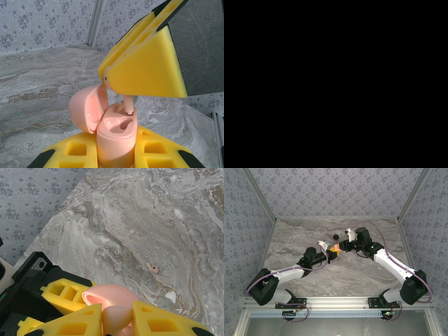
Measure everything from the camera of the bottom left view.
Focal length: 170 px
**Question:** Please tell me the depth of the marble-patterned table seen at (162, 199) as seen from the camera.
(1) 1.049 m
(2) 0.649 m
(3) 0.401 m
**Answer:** 3

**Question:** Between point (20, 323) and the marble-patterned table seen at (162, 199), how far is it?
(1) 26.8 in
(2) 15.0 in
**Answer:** 2

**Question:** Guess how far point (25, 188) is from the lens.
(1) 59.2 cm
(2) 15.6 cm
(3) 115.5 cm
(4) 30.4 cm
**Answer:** 1

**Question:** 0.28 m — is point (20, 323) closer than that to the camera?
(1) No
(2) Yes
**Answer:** 2

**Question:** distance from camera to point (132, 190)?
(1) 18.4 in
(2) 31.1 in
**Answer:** 1

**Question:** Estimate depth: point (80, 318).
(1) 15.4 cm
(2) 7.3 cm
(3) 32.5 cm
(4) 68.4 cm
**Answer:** 2

